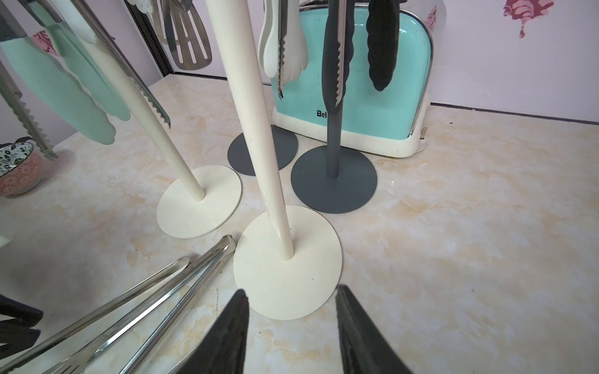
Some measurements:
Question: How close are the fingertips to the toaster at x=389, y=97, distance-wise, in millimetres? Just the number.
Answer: 283

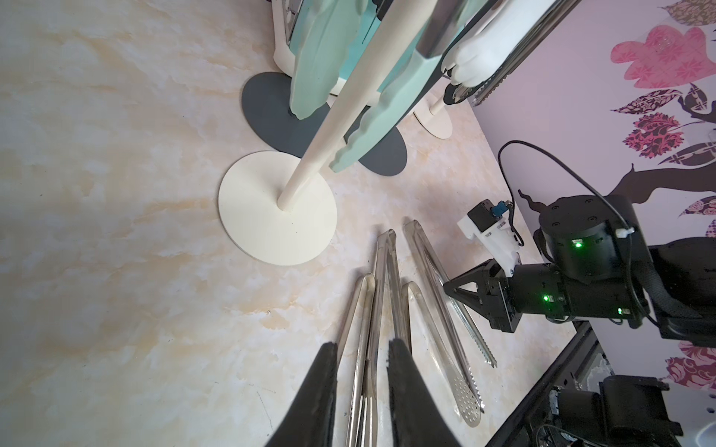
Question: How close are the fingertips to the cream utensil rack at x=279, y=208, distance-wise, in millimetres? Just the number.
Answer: 227

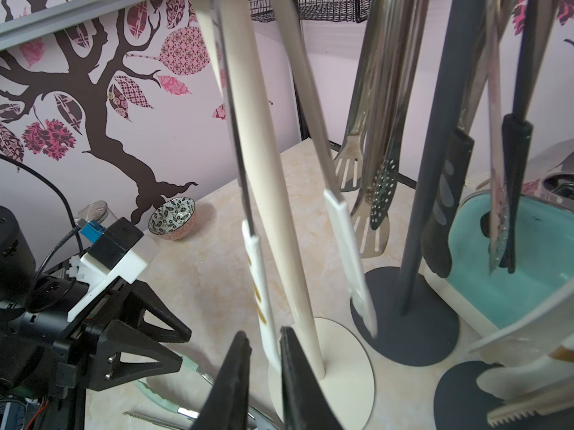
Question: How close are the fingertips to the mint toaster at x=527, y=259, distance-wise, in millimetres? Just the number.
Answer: 289

